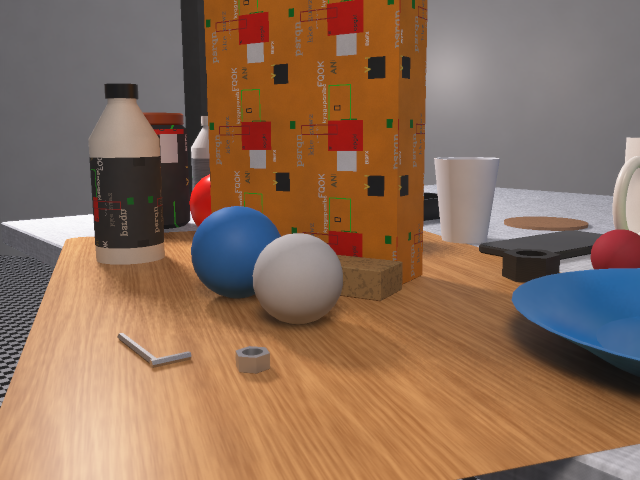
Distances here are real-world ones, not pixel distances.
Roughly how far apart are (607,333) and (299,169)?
266 mm

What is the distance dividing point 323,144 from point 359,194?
51 mm

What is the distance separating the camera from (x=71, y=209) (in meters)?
3.881

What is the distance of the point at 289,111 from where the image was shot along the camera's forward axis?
0.523m

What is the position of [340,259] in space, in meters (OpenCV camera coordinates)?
(0.016, 0.015, 0.492)

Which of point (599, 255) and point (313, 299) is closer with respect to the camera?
point (313, 299)

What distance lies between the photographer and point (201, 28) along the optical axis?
6.645 ft

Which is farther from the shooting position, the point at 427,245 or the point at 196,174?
the point at 196,174

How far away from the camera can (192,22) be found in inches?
80.42

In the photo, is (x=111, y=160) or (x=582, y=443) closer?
(x=582, y=443)

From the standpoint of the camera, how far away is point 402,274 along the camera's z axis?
50.2cm

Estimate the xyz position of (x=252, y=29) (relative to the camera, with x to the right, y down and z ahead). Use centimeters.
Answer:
(-5.6, -17.5, 53.1)

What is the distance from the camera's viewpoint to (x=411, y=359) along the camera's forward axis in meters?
0.339

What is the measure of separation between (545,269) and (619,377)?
0.196 m

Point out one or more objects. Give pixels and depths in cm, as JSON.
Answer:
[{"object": "nut", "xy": [252, 359], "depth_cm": 32.0}, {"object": "bottle", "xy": [126, 182], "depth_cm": 57.9}]

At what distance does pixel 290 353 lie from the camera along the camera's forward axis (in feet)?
1.148

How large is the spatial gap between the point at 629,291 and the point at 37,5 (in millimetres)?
4036

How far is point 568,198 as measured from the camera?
113.2cm
